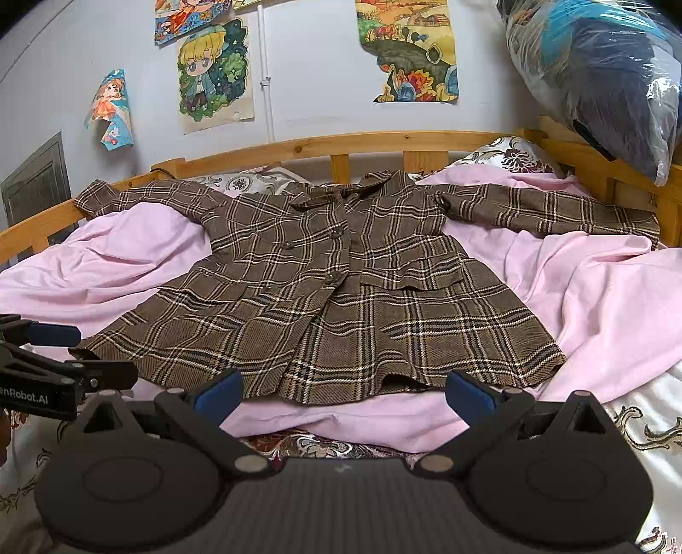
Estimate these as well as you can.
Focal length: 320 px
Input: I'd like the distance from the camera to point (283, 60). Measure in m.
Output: approximately 0.715m
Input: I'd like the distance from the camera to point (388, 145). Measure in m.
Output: approximately 0.752m
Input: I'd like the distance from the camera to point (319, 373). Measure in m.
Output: approximately 0.262m
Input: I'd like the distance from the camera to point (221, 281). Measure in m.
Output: approximately 0.450m
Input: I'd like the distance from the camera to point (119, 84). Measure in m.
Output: approximately 0.700m
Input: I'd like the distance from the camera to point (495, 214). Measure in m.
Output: approximately 0.459m
